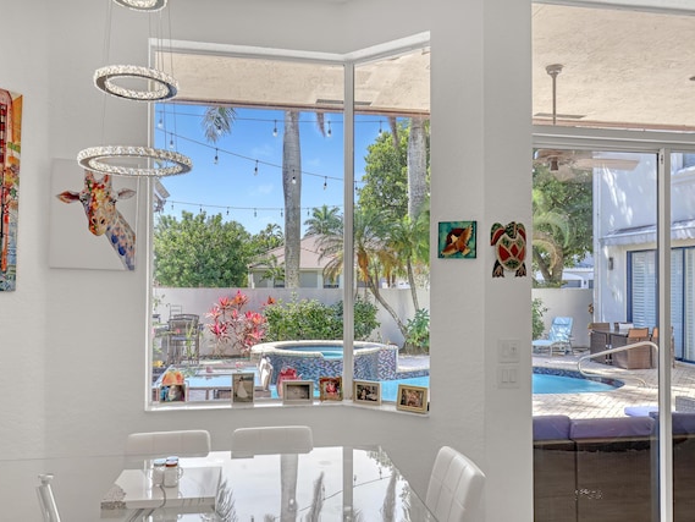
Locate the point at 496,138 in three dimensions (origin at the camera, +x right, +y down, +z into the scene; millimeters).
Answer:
(787, -645, 3000)

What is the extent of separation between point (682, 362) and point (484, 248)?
1428mm

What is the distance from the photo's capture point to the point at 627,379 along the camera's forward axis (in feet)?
10.8

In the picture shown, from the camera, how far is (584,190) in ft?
10.6

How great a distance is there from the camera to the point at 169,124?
342cm

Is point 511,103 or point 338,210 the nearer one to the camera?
point 511,103

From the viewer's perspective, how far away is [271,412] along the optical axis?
331 cm

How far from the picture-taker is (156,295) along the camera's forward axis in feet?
11.1

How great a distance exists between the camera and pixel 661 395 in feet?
10.8

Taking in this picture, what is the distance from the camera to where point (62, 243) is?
3.11 m

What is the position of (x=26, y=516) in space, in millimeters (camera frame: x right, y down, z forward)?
(-985, 783, 1758)

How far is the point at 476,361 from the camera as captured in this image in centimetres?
299

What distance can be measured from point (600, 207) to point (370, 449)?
1.90 meters

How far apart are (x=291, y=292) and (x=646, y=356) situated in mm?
2129

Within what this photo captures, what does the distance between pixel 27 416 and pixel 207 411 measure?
0.91m

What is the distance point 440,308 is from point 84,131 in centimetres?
220

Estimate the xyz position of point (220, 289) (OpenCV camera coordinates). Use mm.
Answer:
(-771, 171, 3467)

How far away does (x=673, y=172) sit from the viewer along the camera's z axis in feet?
10.8

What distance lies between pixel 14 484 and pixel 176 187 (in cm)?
185
